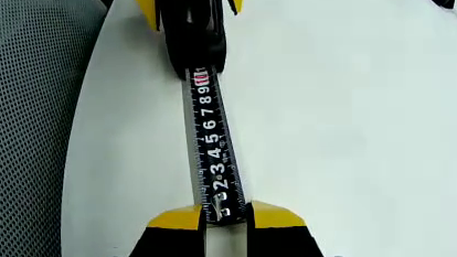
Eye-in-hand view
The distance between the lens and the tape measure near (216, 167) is 0.13m.
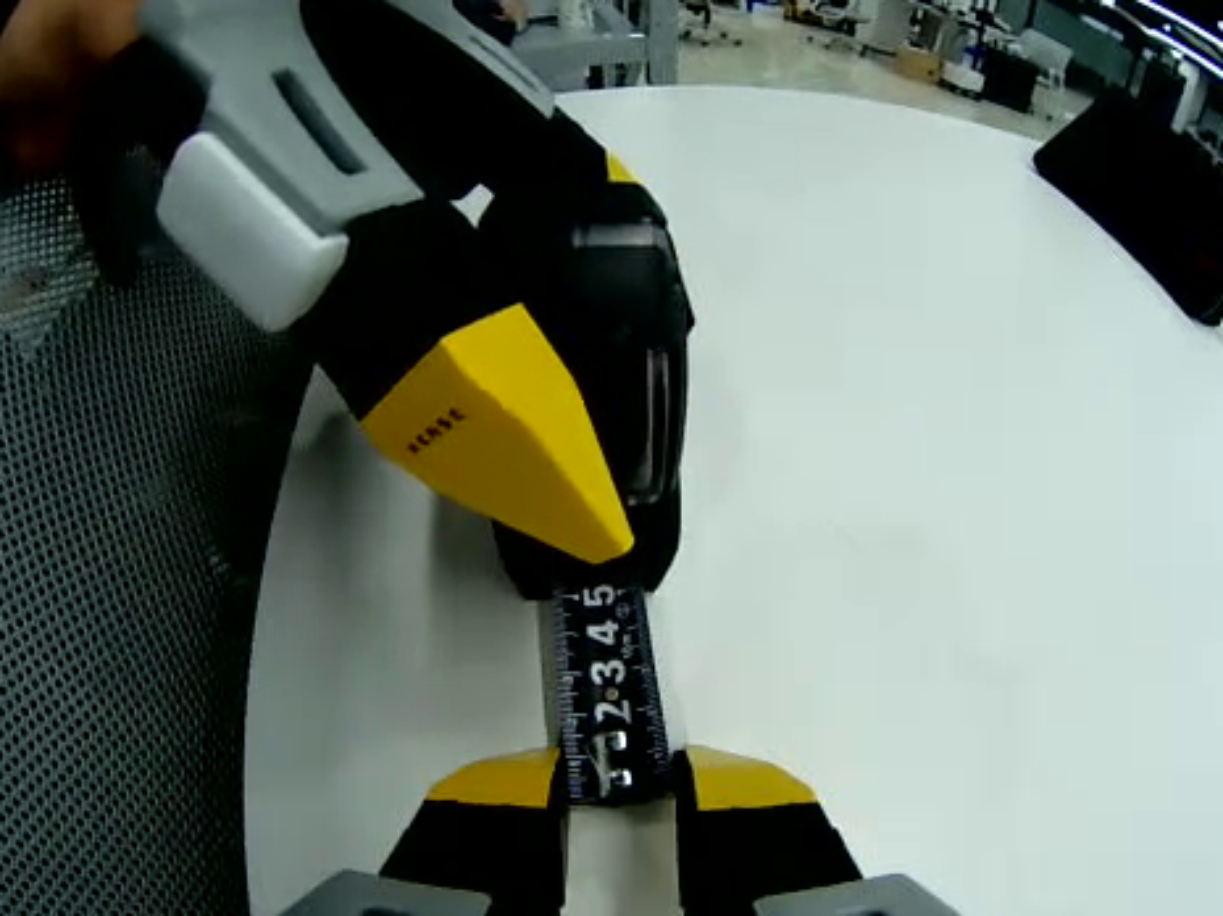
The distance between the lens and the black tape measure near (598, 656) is 0.13m.
